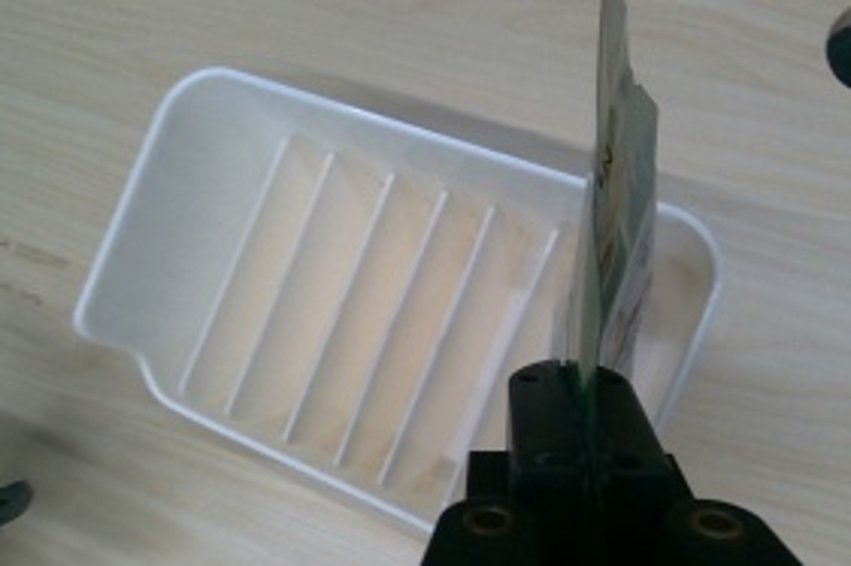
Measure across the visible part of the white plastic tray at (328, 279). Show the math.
Physical span ≈ 14.9 cm
Edge pixels: (266, 454), (402, 124)
Apparent span = √((402 - 266)² + (454 - 124)²) = 357 px
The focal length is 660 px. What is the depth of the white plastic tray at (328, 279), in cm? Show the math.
Distance = focal length × physical span / apparent span = 660 × 14.9 / 357 = 27.5 cm
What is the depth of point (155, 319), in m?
0.292
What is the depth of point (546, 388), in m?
0.110
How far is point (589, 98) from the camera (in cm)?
32.5
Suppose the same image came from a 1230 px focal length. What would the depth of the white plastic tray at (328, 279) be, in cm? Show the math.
Distance = focal length × physical span / apparent span = 1230 × 14.9 / 357 = 51.3 cm
